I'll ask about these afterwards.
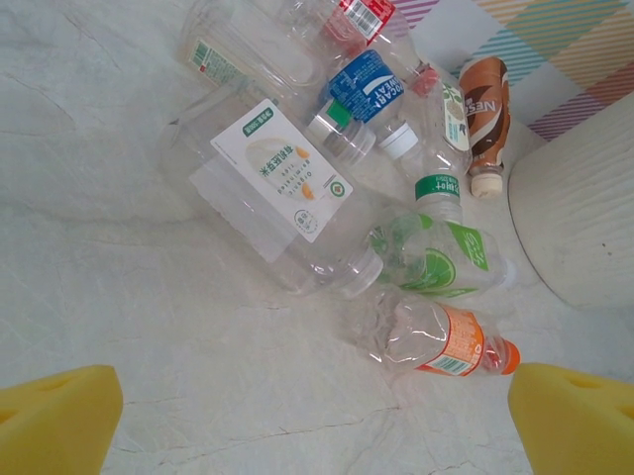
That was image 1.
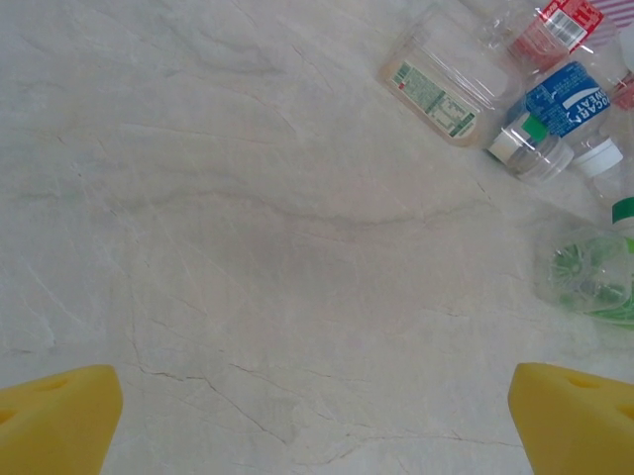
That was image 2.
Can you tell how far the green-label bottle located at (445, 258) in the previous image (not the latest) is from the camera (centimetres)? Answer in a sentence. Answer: The camera depth at the green-label bottle located at (445, 258) in the previous image (not the latest) is 29.3 cm.
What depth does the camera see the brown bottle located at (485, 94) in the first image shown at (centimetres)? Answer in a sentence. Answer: The brown bottle located at (485, 94) in the first image shown sits 43.8 cm from the camera.
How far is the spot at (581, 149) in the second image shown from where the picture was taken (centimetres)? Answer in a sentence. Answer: In camera coordinates, the spot at (581, 149) in the second image shown has a depth of 31.6 cm.
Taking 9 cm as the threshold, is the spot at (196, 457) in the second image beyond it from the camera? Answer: Yep
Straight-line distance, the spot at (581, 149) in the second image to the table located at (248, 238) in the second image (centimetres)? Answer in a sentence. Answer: The spot at (581, 149) in the second image and the table located at (248, 238) in the second image are 28.0 cm apart.
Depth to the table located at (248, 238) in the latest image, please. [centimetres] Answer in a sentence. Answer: From where the picture was taken, the table located at (248, 238) in the latest image is about 25.5 cm away.
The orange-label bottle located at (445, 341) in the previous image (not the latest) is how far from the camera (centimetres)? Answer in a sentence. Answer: The orange-label bottle located at (445, 341) in the previous image (not the latest) sits 26.1 cm from the camera.
